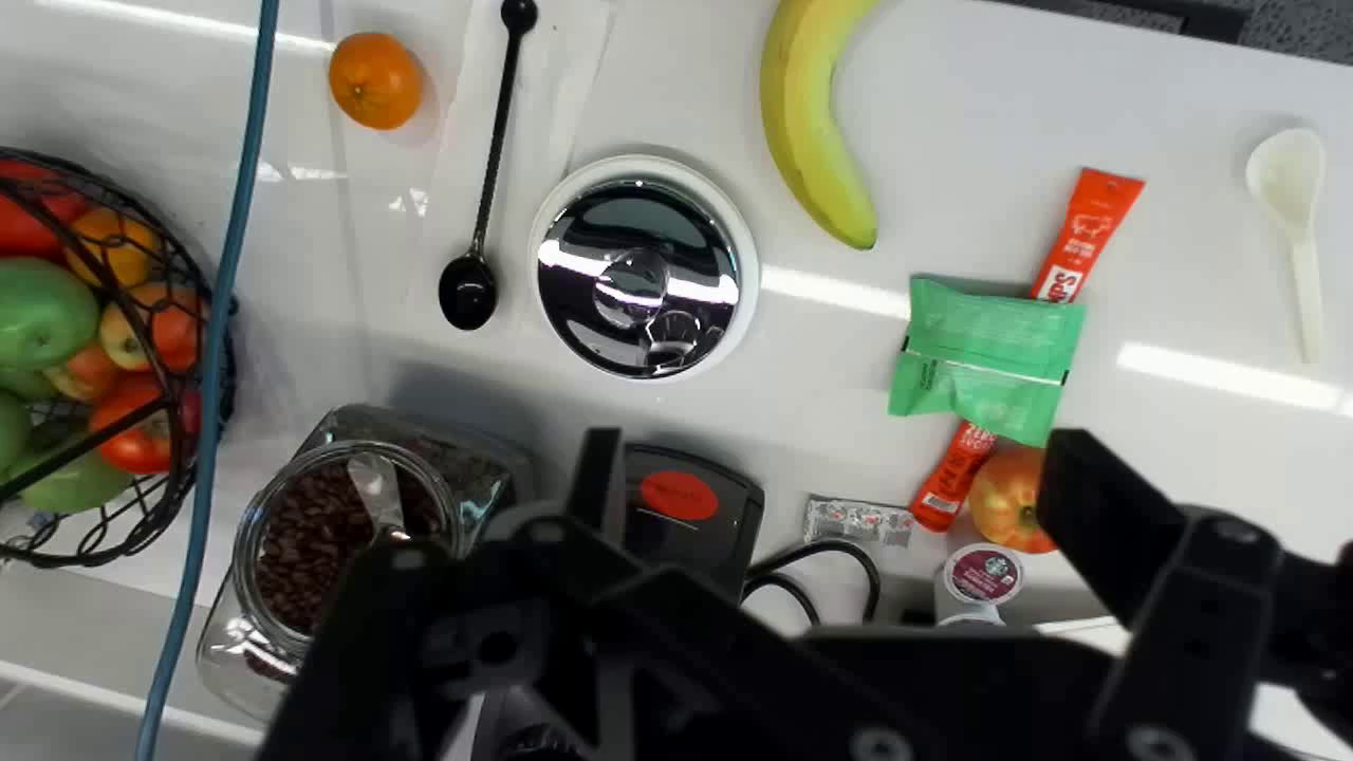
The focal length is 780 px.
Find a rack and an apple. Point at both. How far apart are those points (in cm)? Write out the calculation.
Rack: at (84, 450), depth: about 43.3 cm
Apple: at (1001, 506), depth: about 47.5 cm
Difference in the image plane: about 53.1 cm
Depth difference = 47.5 - 43.3 = 4.2 cm
Total distance = sqrt(difference in the image plane^2 + depth difference^2) = sqrt(53.1^2 + 4.2^2) = 53.3 cm
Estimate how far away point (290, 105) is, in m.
0.499
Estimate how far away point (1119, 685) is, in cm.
7.7
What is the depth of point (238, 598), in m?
0.456
